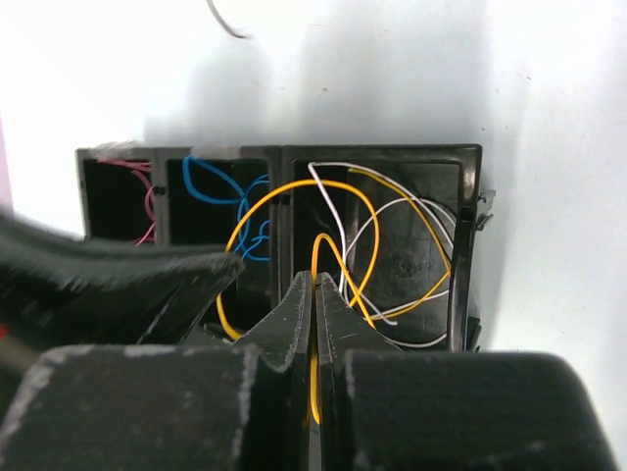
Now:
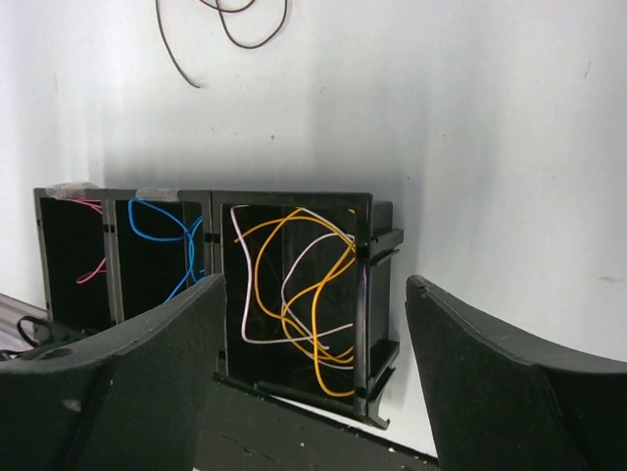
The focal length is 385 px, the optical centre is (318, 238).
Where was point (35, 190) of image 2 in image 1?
[78, 151]
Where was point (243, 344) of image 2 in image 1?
hidden
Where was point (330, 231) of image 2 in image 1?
[402, 196]
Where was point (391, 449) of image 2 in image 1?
hidden
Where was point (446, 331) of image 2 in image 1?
on the gripper
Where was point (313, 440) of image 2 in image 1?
hidden
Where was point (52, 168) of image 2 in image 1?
[88, 132]
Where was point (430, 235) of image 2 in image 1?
[523, 199]
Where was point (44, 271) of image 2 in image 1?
[86, 237]
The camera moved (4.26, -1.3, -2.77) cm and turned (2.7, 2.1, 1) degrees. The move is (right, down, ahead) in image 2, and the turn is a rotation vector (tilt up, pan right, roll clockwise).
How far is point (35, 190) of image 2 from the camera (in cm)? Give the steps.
Match in image 1: (78, 151)
Lens distortion: small
With the camera's turn undone = (78, 151) rotated by (-2.7, -2.1, -1) degrees = (59, 172)
Disparity in x = 59 - 35 = 24 px
Pixels from centre = 59 - 318 = -259 px
Depth = (focal length * move right - pixels from centre * move ahead) / disparity = (385 * 4.26 - (-259) * (-2.77)) / 24 = (1640.1 - 717.43) / 24 = 922.67 / 24 = 38.4 cm
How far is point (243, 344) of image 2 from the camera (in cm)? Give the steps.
Match in image 1: hidden, so can't triangulate
Depth by eye ~ 30.3 cm
